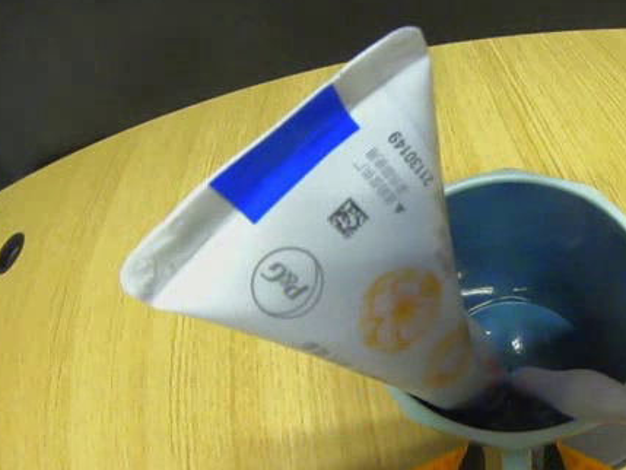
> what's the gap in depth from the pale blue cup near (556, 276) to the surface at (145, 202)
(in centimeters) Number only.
24.7
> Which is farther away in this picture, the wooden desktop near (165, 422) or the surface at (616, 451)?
wooden desktop near (165, 422)
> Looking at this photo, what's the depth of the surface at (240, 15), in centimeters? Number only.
36.3
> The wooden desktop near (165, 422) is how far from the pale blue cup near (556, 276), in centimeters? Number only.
26.0
